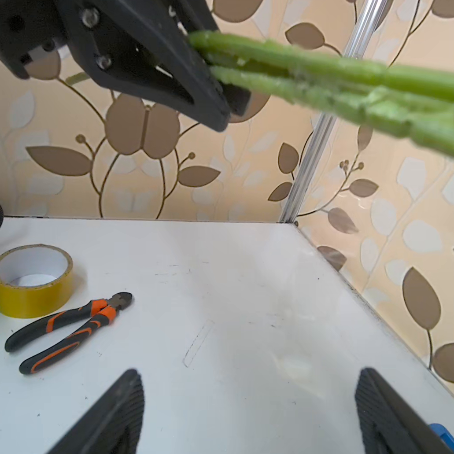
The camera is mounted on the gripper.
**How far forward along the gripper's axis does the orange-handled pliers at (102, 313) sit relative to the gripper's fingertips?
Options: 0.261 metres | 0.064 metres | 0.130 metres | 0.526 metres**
0.261 metres

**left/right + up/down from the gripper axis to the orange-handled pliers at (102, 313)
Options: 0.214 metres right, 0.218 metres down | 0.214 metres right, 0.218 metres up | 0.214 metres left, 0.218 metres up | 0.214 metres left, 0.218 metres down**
0.214 metres left, 0.218 metres down

